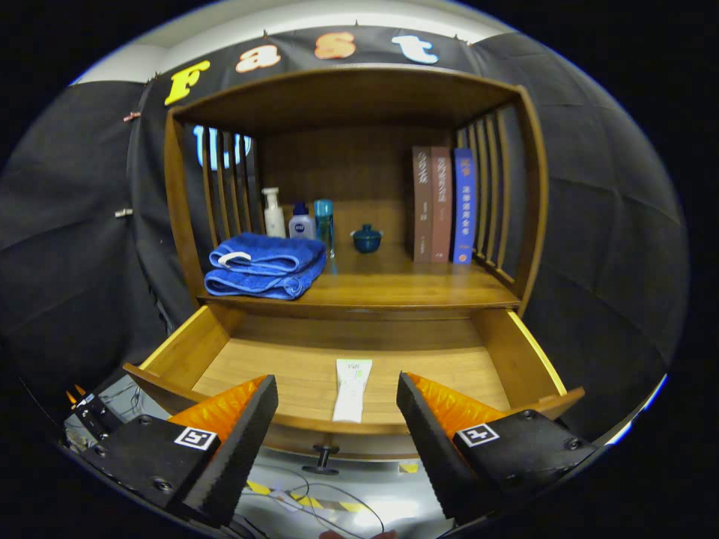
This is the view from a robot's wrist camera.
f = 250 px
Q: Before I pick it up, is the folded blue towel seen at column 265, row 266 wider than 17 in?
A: No.
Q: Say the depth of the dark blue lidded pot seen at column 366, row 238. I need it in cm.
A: 56.0 cm.
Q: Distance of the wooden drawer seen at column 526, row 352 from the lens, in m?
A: 0.238 m.
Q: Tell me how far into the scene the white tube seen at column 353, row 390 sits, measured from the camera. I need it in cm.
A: 30.8 cm.
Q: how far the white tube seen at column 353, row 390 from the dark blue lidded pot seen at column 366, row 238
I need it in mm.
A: 383 mm.
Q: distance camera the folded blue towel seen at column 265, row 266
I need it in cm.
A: 39.8 cm.
